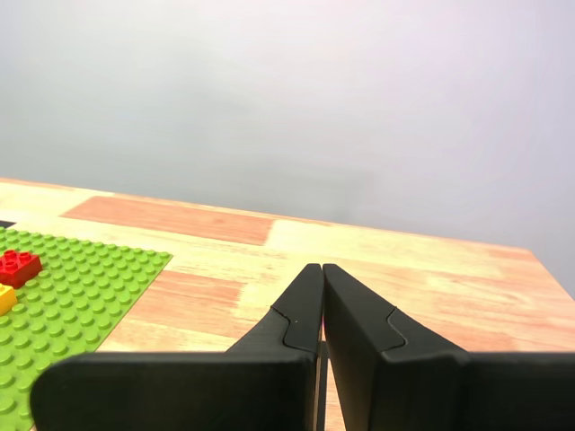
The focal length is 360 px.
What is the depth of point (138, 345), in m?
0.29
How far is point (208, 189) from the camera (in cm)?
108.8
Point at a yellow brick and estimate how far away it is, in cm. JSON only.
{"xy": [4, 299], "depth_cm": 30.5}
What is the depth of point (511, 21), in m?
0.79
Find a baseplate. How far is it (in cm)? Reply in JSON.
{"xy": [82, 287], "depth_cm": 34.9}
